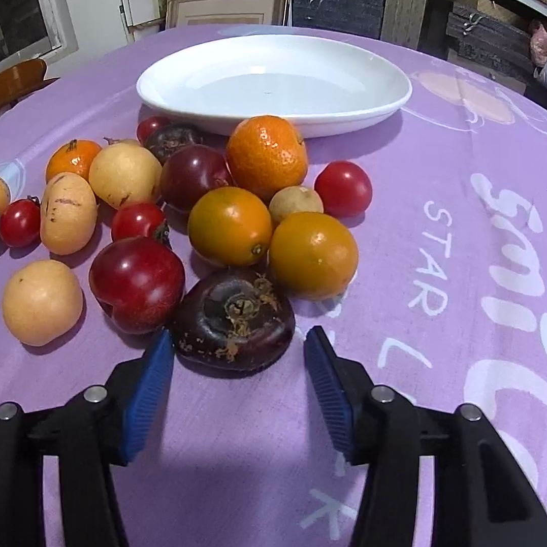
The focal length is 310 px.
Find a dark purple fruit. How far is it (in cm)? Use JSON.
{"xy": [235, 319], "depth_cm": 11.5}
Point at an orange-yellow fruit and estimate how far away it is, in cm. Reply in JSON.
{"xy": [313, 256], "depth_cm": 12.1}
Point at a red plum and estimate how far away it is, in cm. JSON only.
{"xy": [136, 284], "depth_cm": 11.5}
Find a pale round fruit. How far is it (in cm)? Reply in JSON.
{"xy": [42, 301], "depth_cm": 12.1}
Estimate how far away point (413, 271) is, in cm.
14.7
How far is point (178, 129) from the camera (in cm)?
20.6
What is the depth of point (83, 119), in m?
0.30
